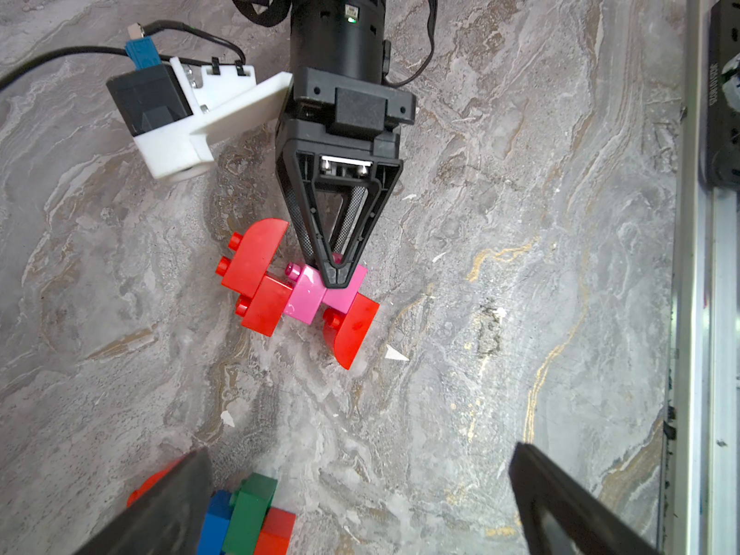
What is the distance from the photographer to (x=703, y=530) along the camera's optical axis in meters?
0.237

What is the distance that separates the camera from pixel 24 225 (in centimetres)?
23.6

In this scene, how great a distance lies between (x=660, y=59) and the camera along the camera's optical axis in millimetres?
322

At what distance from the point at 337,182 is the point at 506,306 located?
16.6 centimetres

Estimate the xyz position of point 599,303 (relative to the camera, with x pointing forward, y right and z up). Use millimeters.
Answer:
(265, 191, -20)

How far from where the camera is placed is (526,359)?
250 mm

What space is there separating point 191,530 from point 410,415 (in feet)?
0.572

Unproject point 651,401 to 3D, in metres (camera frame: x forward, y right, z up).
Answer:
(0.252, 0.224, -0.093)

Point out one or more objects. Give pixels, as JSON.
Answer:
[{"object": "red-and-pink lego chain", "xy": [264, 304]}]

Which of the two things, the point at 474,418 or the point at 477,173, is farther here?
the point at 477,173

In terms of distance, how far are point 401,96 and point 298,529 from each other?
0.883ft

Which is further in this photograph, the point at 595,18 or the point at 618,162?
the point at 595,18

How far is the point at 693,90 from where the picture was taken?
12.44 inches

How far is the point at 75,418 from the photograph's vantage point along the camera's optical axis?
0.698 feet

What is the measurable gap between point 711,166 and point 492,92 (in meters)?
0.207

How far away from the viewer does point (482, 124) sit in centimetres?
28.9

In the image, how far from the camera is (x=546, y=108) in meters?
0.299

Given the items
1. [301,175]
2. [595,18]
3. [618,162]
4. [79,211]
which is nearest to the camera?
[301,175]
